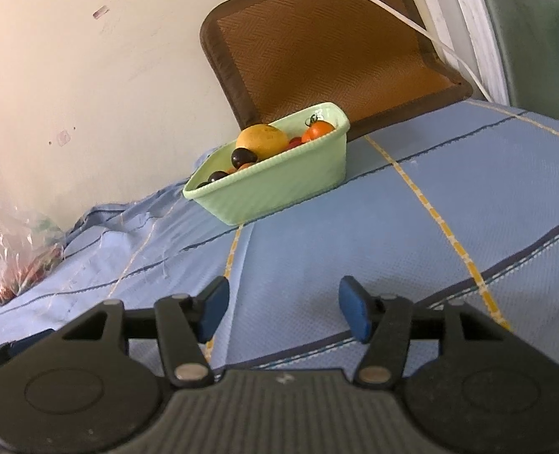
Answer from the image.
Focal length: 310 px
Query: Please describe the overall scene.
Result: A blue cloth with yellow and dark stripes covers the surface, and a pale green container holding rounded items in orange, red and dark colours sits on it. Behind the container is a brown panel with a wood-like look, and a patterned fabric is visible to the left. Black gripper fingers extend into view from the bottom edge.
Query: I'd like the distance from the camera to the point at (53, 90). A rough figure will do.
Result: 45 centimetres, roughly.
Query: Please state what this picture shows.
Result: The picture shows a container of colourful, rounded produce-like items resting on a striped blue cloth, with black gripper fingers in the foreground.
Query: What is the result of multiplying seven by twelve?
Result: Seven multiplied by twelve is eighty-four.
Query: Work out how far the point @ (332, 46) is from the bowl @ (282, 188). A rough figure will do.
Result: It comes to 31 centimetres.
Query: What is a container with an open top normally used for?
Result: It is normally used for holding or storing items.
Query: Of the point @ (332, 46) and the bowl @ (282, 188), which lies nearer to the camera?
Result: Should be the bowl.
